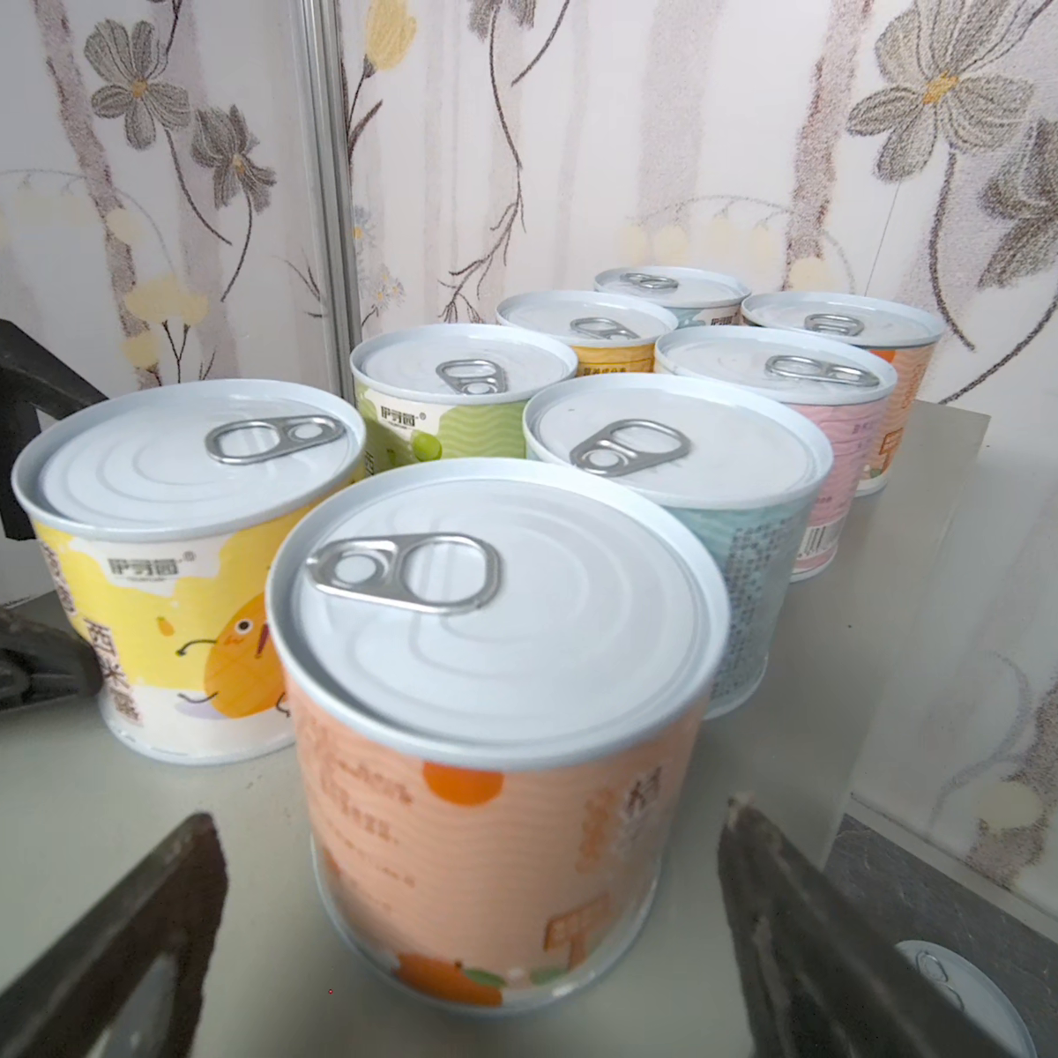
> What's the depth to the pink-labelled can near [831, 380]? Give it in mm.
190
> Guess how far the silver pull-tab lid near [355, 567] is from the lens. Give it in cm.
10.7
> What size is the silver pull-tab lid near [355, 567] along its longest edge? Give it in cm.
3.4
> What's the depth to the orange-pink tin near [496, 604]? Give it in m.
0.099
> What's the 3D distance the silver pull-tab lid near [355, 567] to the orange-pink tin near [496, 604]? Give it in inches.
1.0
